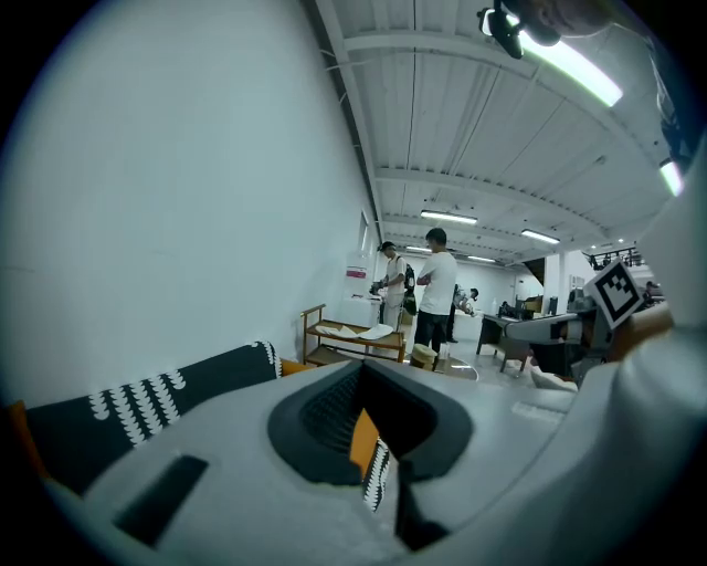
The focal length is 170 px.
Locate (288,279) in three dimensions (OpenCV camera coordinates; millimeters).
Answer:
(-419, -6, 983)

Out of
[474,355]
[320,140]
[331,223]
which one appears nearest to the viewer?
[320,140]

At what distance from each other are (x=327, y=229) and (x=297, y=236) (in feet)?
1.606

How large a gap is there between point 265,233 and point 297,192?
1.220 ft

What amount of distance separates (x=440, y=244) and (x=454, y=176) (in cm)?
145.1

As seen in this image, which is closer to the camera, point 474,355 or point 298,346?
point 298,346

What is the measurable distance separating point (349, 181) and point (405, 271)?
1.434 metres

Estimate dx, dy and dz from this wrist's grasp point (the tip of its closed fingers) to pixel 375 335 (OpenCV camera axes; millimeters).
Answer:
(111, 314, 960)

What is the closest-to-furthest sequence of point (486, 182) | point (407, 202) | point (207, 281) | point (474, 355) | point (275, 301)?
point (207, 281) < point (275, 301) < point (486, 182) < point (474, 355) < point (407, 202)

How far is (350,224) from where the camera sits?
2141mm

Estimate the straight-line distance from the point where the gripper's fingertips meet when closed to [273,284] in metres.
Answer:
0.870

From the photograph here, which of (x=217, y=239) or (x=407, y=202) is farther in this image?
(x=407, y=202)

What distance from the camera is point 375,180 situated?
241.0 cm

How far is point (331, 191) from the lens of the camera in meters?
1.406

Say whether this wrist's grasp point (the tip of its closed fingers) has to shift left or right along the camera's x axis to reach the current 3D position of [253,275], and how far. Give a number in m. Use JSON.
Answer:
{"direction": "left", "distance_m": 0.486}

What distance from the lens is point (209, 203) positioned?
16.91 inches

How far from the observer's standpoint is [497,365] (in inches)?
86.21

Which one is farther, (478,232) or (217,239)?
(478,232)

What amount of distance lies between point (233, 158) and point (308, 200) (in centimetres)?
62.2

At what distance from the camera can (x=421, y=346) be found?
126.7 centimetres

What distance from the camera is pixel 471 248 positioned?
13.212 ft

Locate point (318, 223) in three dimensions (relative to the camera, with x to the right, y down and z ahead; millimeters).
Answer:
(-304, -448, 1268)

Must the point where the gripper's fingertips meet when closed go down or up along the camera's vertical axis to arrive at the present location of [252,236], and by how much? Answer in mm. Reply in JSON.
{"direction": "up", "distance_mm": 250}

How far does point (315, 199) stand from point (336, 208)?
46.1 cm

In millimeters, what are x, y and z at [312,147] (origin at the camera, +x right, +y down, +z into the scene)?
(-310, -915, 952)

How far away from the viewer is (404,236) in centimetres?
440.8

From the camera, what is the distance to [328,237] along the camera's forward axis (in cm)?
149.6
